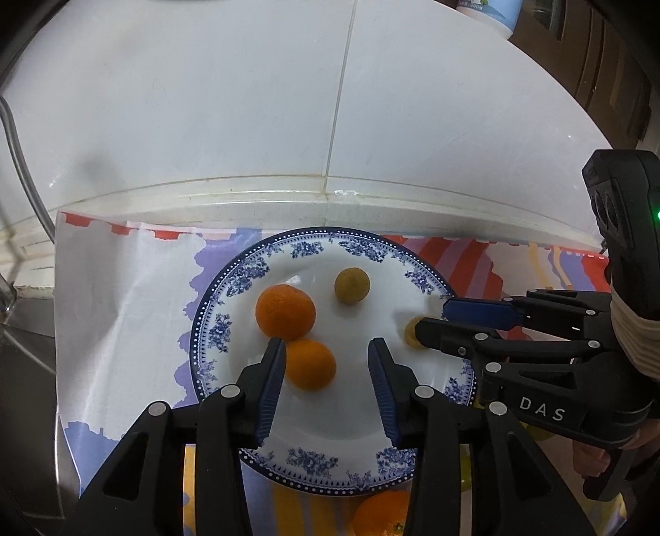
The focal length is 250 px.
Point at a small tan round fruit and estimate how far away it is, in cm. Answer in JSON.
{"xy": [351, 283], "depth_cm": 19.0}
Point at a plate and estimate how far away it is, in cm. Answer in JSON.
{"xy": [326, 443], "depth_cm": 13.2}
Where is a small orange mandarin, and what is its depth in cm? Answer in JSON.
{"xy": [310, 361], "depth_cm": 14.6}
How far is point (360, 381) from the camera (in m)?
0.164
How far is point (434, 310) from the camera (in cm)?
20.1
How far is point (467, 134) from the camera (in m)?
0.182
